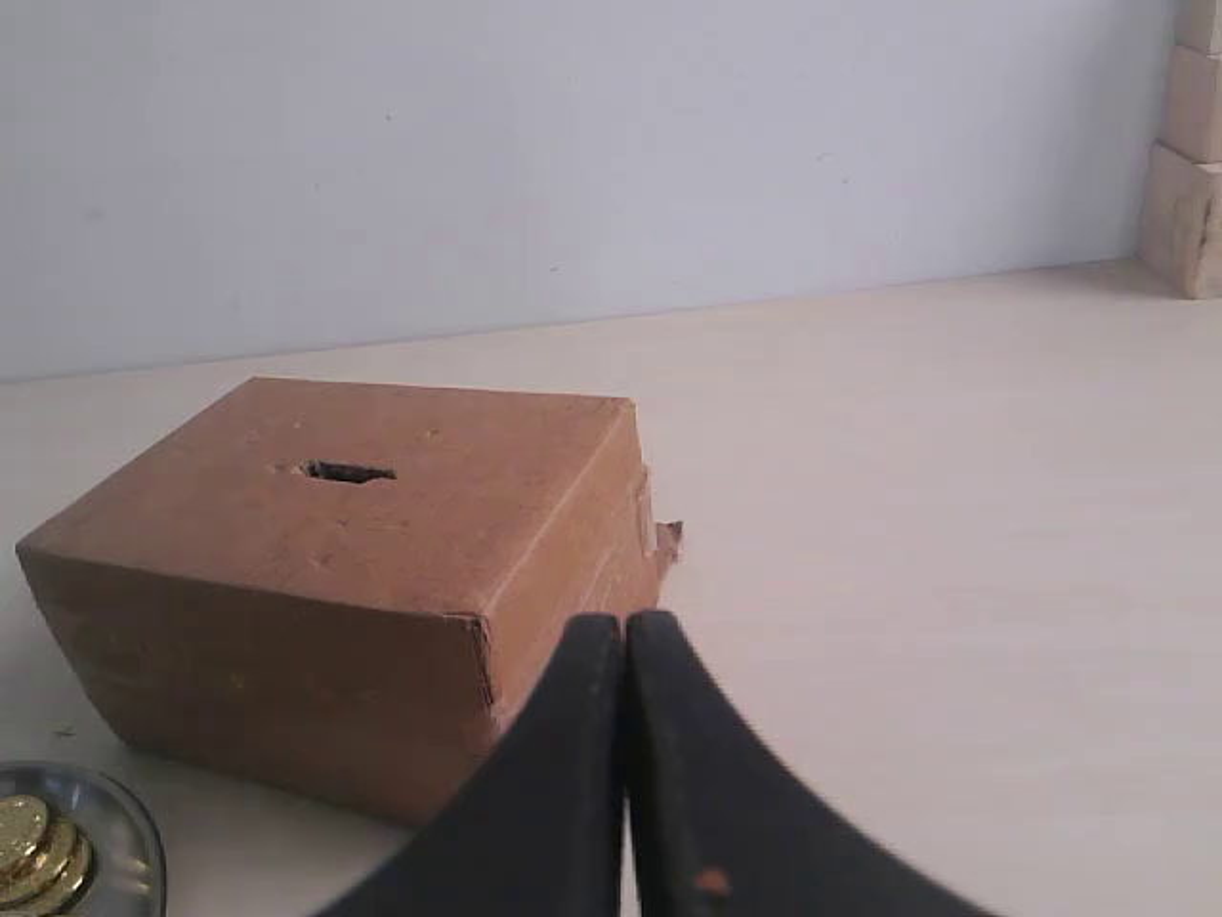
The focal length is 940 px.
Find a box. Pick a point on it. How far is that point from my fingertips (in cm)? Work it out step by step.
Where the fingertips would meet: at (619, 684), depth ≈ 12.0 cm
Box: at (346, 575), depth ≈ 30.4 cm
Ahead = object depth - fingertip depth = 30.4 - 12.0 = 18.4 cm
Right of the fingertips ≈ -8.6 cm
Down from the fingertips ≈ 1.7 cm
Total distance = √(ahead² + right² + down²) = √(18.4² + (-8.6)² + 1.7²) = 20.4 cm
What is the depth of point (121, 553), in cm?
33.5
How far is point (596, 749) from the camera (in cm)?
8.5
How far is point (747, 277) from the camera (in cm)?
69.1
